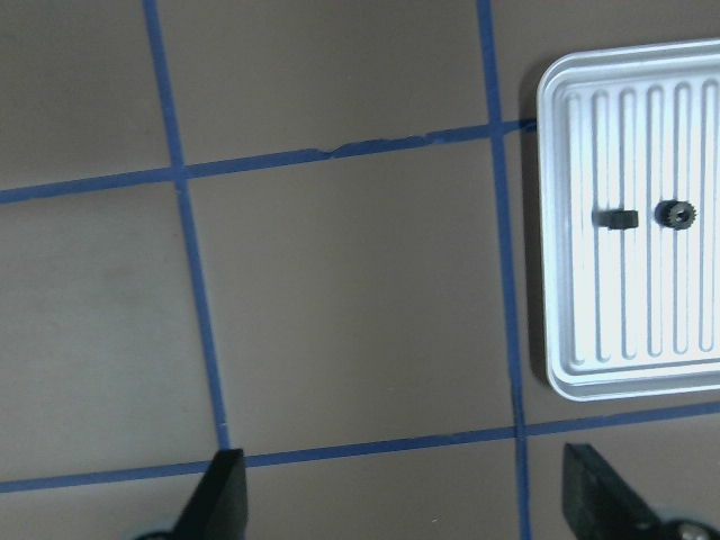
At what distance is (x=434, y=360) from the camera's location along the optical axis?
1.372ft

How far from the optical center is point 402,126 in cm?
38.9

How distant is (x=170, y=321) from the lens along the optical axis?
1.371 feet

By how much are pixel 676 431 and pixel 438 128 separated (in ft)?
1.02

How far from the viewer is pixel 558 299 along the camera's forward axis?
0.41 m

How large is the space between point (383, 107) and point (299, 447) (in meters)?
0.28

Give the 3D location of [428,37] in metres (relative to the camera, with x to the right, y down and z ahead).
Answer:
(0.047, -0.168, 0.378)

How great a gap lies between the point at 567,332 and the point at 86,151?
39.7cm

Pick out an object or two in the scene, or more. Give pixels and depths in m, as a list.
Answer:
- small black block [617,216]: 0.384 m
- tray [584,327]: 0.410 m
- gear [675,212]: 0.383 m

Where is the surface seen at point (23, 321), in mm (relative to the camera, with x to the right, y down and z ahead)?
(-274, 41, 421)

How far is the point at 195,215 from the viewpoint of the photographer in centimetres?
40.3

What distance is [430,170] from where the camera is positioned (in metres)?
0.39

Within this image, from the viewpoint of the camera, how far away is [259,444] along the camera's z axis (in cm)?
43.3

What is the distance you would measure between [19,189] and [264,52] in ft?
0.72

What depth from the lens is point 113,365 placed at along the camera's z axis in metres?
0.42

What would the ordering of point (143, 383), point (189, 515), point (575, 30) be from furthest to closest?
1. point (143, 383)
2. point (575, 30)
3. point (189, 515)

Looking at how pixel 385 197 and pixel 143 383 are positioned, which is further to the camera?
pixel 143 383

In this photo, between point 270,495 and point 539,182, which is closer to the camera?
point 539,182
